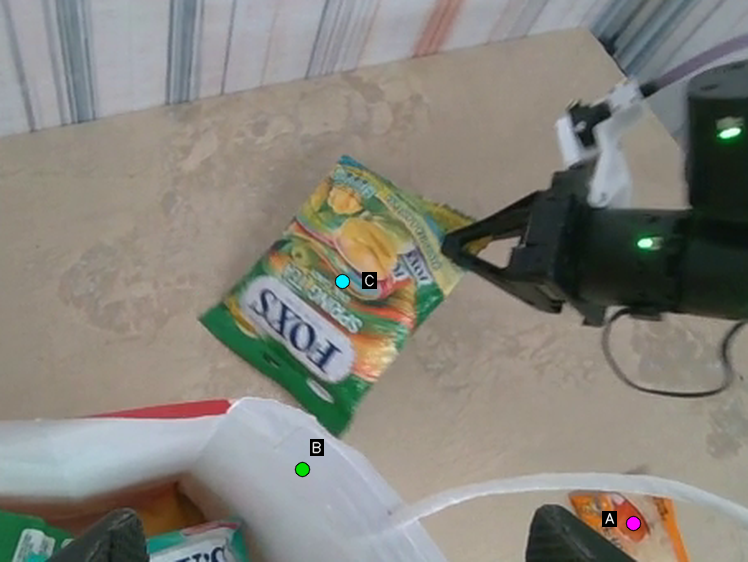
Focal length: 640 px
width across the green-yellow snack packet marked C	16 cm
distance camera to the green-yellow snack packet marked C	45 cm
